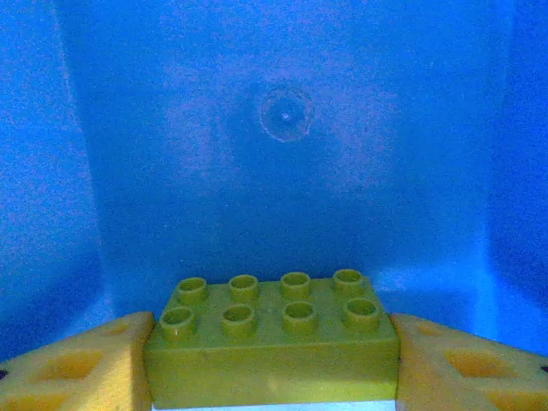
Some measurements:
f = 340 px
Operator: I'm wondering how far pixel (461, 112) is from pixel (151, 322). I need it in inches. Tell me briefly.
Robot: Roughly 4.2 inches in a straight line.
Operator: Can you measure pixel (73, 342) to pixel (261, 310) (inches)? Tell me briefly.
Robot: 1.8 inches or so.
Operator: Which one's further back, pixel (261, 310) or pixel (525, 378)? Answer in a sentence.
Robot: Pixel (261, 310) is more distant.
Operator: Camera-to-pixel (73, 342) range (inches)? Tell me briefly.
Robot: 2.9 inches.
Operator: Compute the norm of the vector from pixel (223, 241) to pixel (254, 394). I need it in inches. Answer in a sentence.
Robot: It comes to 1.8 inches.
Operator: I want to know how far pixel (151, 322) is from the camera. I need it in inches. Tell me briefly.
Robot: 3.5 inches or so.
Operator: Say the depth of pixel (254, 394). I need it in inches. Tell me briefly.
Robot: Depth: 3.3 inches.
